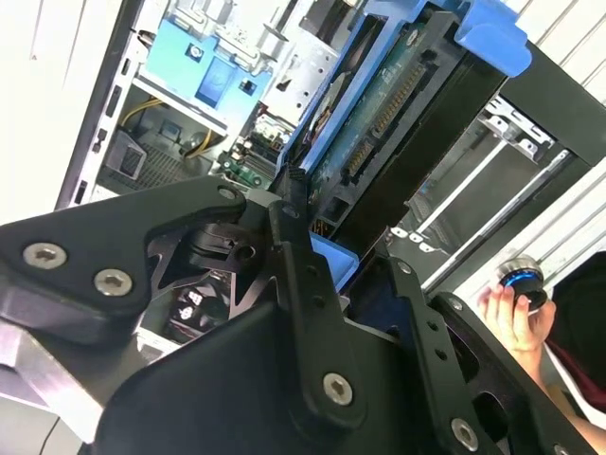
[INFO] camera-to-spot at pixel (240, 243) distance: 107 mm.
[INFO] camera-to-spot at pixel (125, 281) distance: 68 mm.
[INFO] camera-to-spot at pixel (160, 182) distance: 386 mm.
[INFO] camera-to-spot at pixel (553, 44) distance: 414 mm.
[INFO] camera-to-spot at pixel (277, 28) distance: 260 mm.
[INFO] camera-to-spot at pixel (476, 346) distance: 106 mm.
